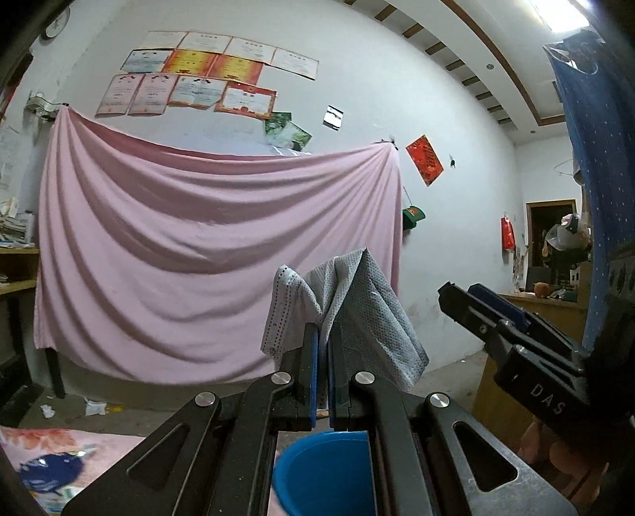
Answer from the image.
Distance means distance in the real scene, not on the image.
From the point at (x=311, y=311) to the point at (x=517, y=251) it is 3.71 m.
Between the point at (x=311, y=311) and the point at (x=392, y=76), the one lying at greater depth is the point at (x=392, y=76).
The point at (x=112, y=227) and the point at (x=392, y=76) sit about 2.05 m from each other.
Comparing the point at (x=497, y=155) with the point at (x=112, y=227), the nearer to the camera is the point at (x=112, y=227).
